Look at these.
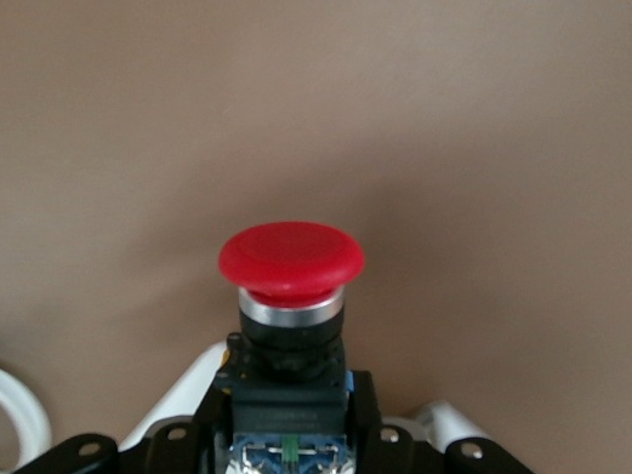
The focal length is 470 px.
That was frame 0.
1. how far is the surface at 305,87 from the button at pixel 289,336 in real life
12.3 inches
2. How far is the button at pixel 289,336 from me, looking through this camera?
4.9 inches
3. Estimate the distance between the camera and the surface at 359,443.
4.8 inches
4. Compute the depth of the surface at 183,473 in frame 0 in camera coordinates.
4.1 inches
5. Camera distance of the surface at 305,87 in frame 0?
15.7 inches
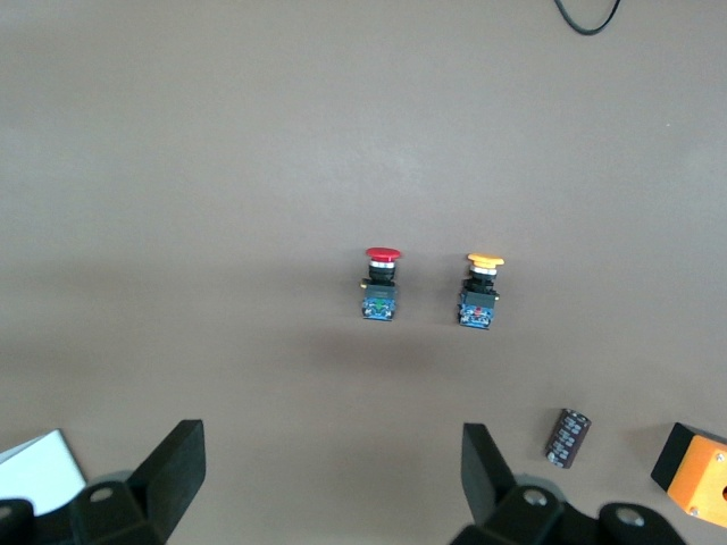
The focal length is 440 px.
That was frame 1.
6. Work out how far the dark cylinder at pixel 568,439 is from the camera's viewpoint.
19.5 inches
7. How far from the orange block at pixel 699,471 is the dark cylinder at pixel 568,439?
5.2 inches
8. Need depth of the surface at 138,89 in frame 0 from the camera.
16.5 inches
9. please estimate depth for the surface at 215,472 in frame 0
5.1 inches
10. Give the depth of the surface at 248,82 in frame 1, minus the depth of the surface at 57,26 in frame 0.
2.7 inches
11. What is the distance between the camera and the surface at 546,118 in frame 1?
18.6 inches
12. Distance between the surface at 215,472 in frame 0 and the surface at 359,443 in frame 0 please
1.6 inches
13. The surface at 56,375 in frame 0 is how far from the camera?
20.6 inches
